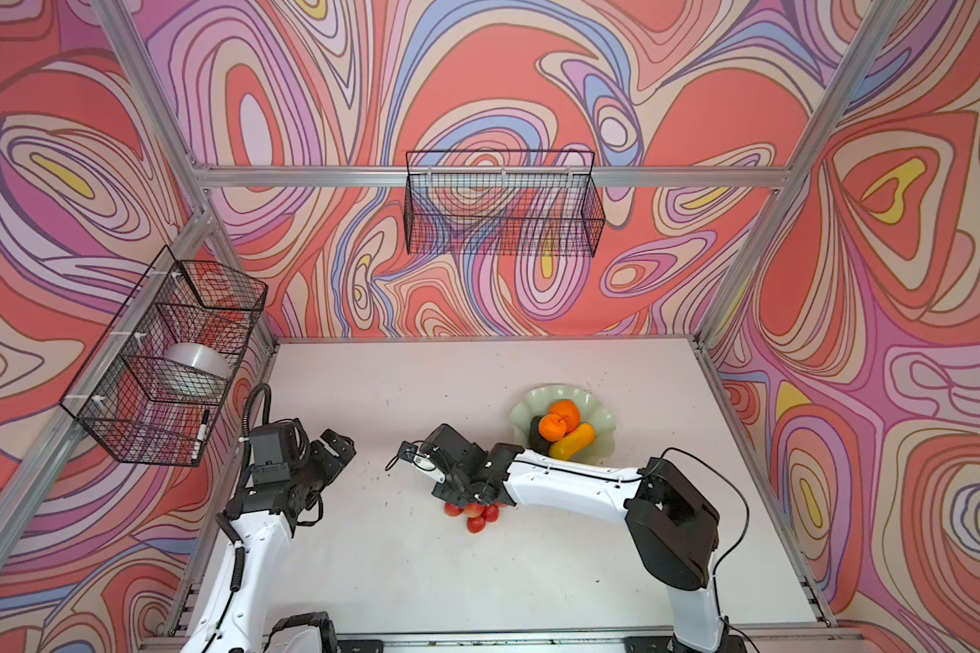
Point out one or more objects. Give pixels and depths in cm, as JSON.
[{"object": "large fake orange", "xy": [568, 409], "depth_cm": 102.5}]
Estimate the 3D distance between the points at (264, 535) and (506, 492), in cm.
30.7
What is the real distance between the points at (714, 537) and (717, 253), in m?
0.817
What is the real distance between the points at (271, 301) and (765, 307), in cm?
120.9
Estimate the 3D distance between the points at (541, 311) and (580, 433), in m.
0.383
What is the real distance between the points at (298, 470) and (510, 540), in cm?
43.7
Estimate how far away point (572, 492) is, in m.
0.558
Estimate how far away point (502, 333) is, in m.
1.274
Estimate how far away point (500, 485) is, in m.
0.621
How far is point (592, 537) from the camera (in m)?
0.890
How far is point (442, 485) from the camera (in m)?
0.792
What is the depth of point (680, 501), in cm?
54.5
